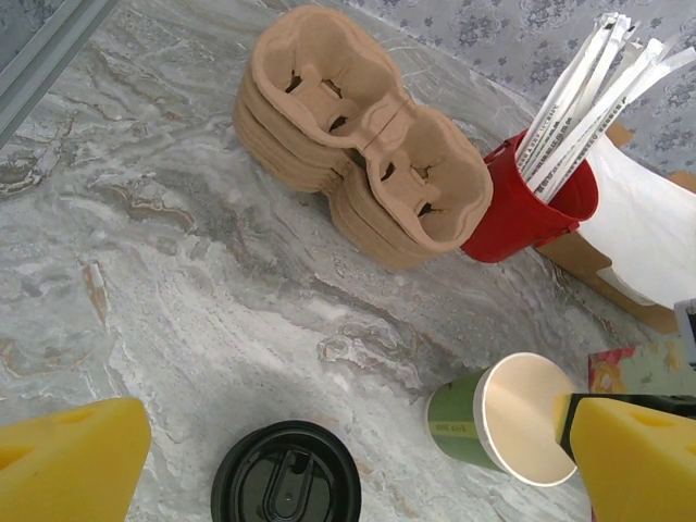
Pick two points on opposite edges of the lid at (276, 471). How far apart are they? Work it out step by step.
Physical size ~ 9.5 cm
Opposite edges: (216, 471), (357, 471)
Size in pixels = 357 - 216 = 141 px
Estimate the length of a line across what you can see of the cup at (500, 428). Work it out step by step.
Physical size ~ 7.1 cm
Opposite edges: (499, 362), (502, 471)
Size in pixels = sqrt((502 - 499)**2 + (471 - 362)**2) = 109 px
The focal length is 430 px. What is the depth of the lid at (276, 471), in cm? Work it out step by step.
Depth = focal length * physical size / size in pixels = 430 * 9.5 / 141 = 29.0 cm
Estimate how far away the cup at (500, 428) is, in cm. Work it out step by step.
Depth = focal length * physical size / size in pixels = 430 * 7.1 / 109 = 28.0 cm
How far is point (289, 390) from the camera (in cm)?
35.2
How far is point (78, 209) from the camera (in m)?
0.345
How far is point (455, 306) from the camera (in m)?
0.436
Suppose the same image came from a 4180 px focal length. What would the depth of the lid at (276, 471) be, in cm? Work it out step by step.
Depth = focal length * physical size / size in pixels = 4180 * 9.5 / 141 = 281.6 cm
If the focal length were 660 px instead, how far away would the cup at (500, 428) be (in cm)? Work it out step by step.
Depth = focal length * physical size / size in pixels = 660 * 7.1 / 109 = 43.0 cm
